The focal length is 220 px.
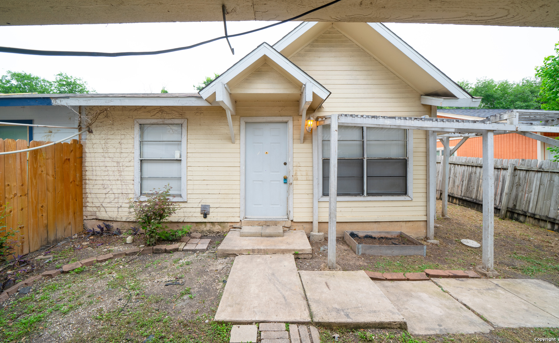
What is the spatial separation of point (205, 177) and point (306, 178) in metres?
2.25

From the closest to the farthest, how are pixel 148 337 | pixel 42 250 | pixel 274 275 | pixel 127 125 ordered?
1. pixel 148 337
2. pixel 274 275
3. pixel 42 250
4. pixel 127 125

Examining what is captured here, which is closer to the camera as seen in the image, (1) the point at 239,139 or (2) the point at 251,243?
(2) the point at 251,243

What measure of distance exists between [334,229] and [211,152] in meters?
3.08

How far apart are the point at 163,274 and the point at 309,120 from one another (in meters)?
3.62

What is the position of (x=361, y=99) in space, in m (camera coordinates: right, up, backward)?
(1.81, 1.59, -4.87)

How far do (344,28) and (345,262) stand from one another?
184 inches

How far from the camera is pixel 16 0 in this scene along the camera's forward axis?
1367 mm

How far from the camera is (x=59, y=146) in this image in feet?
14.4

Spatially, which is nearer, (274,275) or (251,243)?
(274,275)

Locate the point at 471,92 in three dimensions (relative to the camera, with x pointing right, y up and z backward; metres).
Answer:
(27.73, 11.36, -31.74)

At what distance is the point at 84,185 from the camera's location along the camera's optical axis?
4939mm

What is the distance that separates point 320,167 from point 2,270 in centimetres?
537

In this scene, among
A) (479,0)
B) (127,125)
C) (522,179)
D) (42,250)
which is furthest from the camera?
(522,179)

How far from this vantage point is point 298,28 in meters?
4.35

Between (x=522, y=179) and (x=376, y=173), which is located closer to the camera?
(x=376, y=173)

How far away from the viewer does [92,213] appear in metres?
4.96

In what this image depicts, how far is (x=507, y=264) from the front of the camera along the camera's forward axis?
12.5 feet

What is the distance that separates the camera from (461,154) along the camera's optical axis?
14.2 metres

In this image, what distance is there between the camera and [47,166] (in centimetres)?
415

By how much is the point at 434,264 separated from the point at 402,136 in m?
2.70

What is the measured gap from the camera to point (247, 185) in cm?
494

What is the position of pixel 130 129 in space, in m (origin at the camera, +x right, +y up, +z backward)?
(-3.31, 0.94, -4.89)
